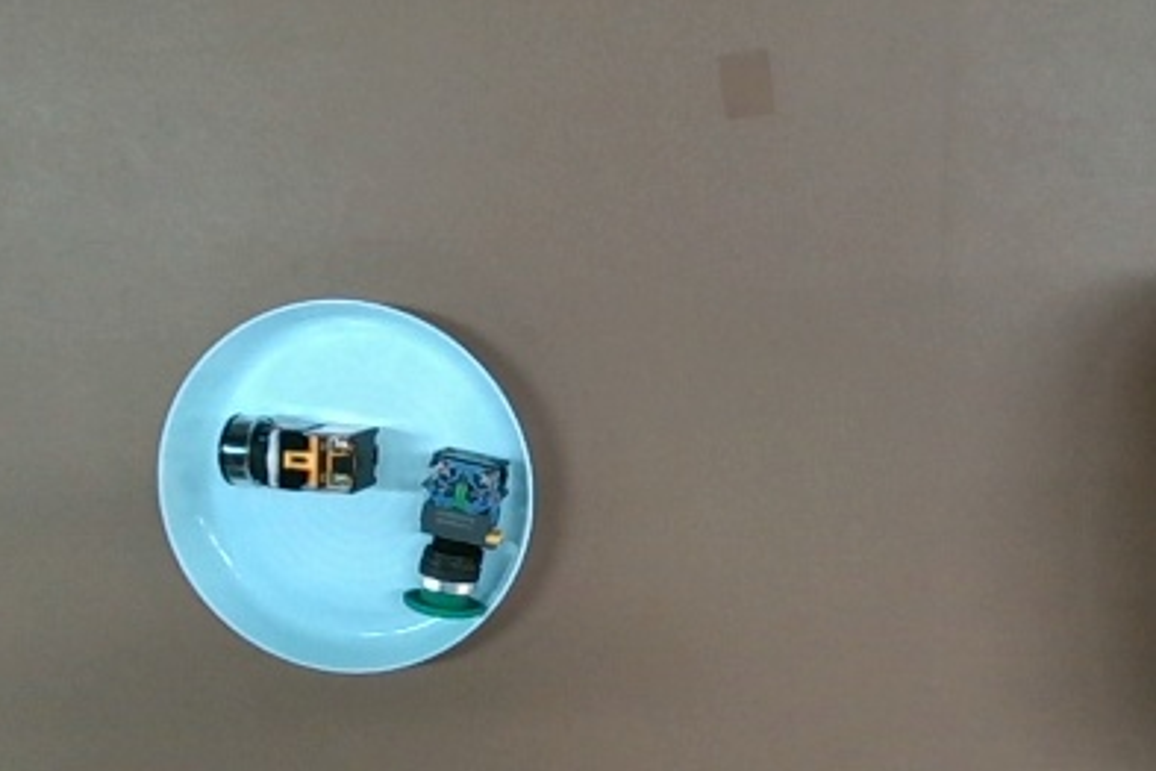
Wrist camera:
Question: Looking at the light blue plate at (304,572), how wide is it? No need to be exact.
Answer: approximately 18 cm

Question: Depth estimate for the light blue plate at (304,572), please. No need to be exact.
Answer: approximately 57 cm

